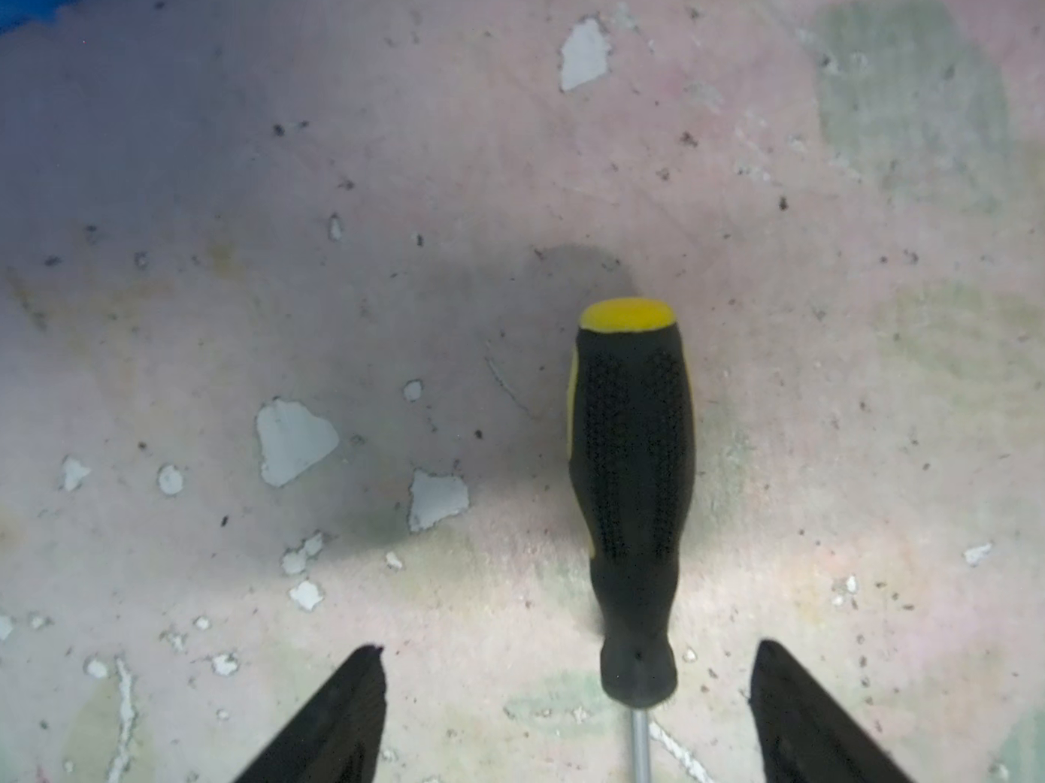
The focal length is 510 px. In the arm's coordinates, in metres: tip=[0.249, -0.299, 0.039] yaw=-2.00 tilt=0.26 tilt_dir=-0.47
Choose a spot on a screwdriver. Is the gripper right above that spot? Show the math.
Screwdriver: at (630, 402)
Where the gripper would land: (573, 546)
Error right in the image ≈ 0.010 m
Error up in the image ≈ 0.040 m
Image right, in the arm's axes = (cos(yaw), sin(yaw)) = (cos(-2.00), sin(-2.00)) = (-0.416, -0.909)
Image up, in the arm's axes = (-sin(yaw), cos(yaw)) = (0.909, -0.416)
Move = error right × image right + error up × image up = 0.010 × (-0.416, -0.909) + 0.040 × (0.909, -0.416) = (0.032, -0.026) m
Goal = tip + move = (0.249, -0.299) + (0.032, -0.026) = (0.281, -0.325) m
Length of the move = √(0.032² + (-0.026)²) = 0.041 m
Lined up (within 0.02 m)? 0.041 ≥ 0.02, so no
